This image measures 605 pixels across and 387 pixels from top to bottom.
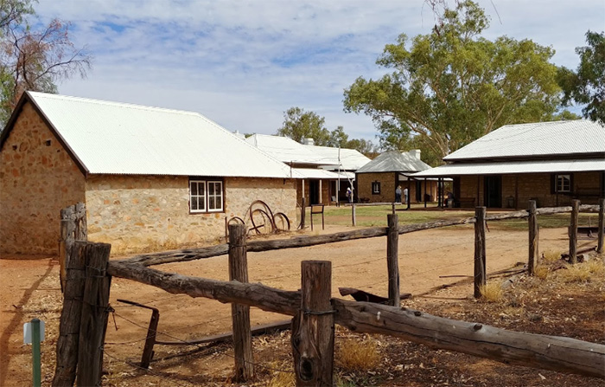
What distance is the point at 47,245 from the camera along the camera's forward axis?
47.9ft

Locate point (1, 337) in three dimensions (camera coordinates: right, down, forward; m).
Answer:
(-3.69, 1.76, 6.52)

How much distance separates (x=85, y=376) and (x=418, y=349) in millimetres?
3329

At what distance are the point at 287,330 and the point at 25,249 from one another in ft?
37.9

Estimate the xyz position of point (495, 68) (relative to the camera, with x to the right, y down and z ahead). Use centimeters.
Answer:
(1488, -959, 4100)

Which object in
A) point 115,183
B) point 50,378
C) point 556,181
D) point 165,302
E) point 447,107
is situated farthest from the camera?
point 447,107

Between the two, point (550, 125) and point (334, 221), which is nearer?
point (334, 221)

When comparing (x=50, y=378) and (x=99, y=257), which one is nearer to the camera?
(x=99, y=257)

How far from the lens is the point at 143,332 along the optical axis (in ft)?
21.7

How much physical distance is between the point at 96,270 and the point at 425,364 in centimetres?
317

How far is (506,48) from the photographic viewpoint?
4050 centimetres

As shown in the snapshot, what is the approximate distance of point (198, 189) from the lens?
655 inches

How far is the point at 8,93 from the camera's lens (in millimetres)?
23891

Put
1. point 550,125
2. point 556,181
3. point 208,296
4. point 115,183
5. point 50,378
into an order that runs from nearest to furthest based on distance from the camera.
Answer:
1. point 208,296
2. point 50,378
3. point 115,183
4. point 556,181
5. point 550,125

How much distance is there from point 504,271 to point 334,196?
3211 centimetres

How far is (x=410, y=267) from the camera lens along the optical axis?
1131 cm

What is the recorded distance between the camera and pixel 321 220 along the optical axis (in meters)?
25.7

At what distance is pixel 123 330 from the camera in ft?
22.2

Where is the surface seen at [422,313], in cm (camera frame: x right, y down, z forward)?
(65, 65, 289)

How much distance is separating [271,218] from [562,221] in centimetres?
1297

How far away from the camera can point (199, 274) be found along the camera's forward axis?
11055 millimetres

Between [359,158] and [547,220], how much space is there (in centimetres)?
2772
